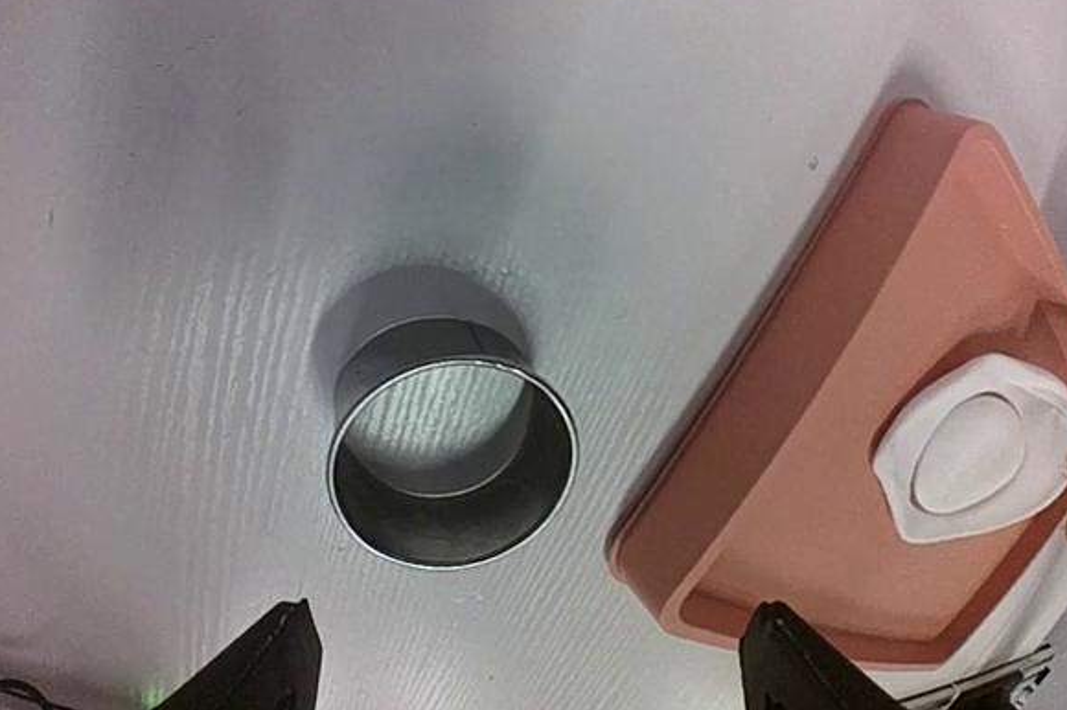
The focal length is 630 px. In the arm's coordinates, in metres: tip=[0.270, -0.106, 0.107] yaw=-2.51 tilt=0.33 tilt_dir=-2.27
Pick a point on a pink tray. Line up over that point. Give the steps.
Pink tray: at (931, 269)
Where the gripper would land: (427, 365)
Offset right in the image ≈ 0.199 m
Offset up in the image ≈ 0.021 m
Image right, in the arm's axes = (cos(yaw), sin(yaw)) = (cos(-2.51), sin(-2.51)) = (-0.807, -0.590)
Image up, in the arm's axes = (-sin(yaw), cos(yaw)) = (0.590, -0.807)
Move = offset right * image right + offset up * image up = 0.199 * (-0.807, -0.590) + 0.021 * (0.590, -0.807) = (-0.148, -0.134) m
Goal = tip + move = (0.270, -0.106) + (-0.148, -0.134) = (0.122, -0.240) m
Distance to move = sqrt((-0.148)^2 + (-0.134)^2) = 0.200 m
Lined up before the move (within 0.02 m)? 0.200 >= 0.02, so no
